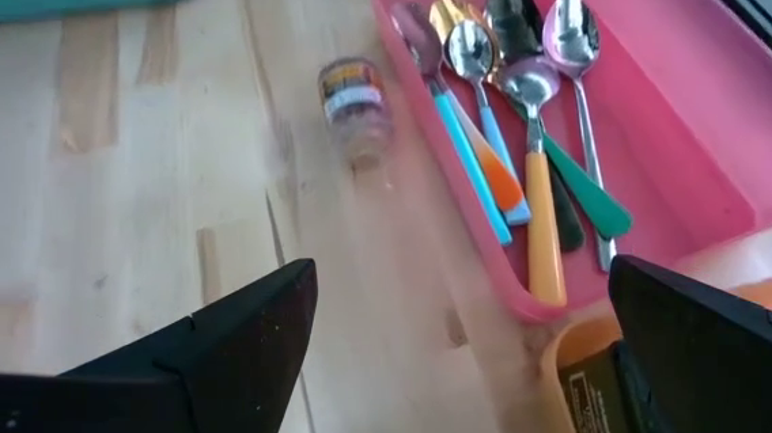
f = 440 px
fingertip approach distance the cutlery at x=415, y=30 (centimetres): 22.9
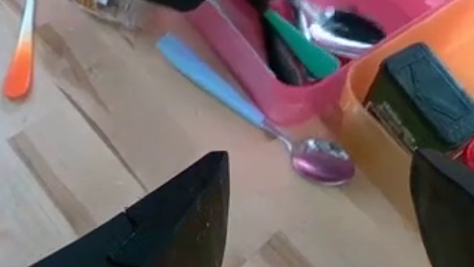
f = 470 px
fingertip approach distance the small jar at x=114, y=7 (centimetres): 21.8
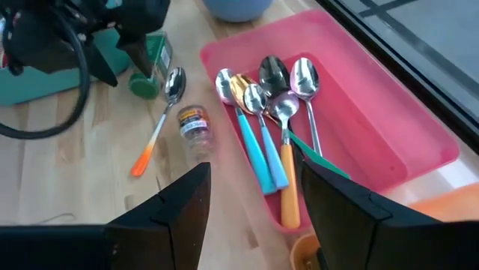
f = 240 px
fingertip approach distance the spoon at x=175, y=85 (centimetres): 26.3
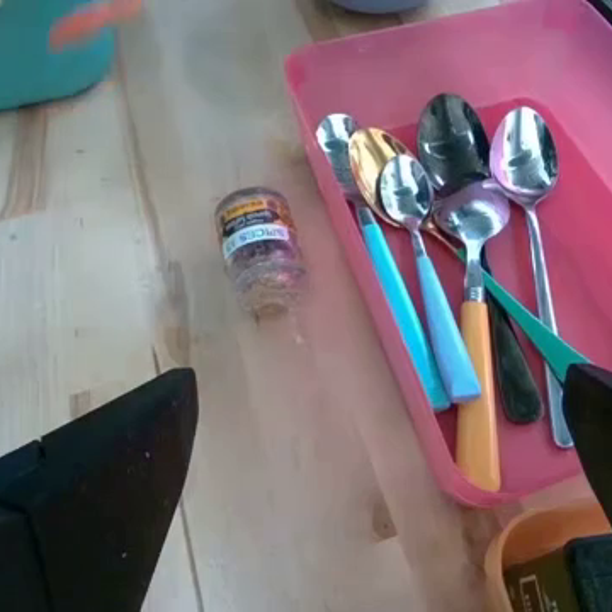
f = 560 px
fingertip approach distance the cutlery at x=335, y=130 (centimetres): 24.5
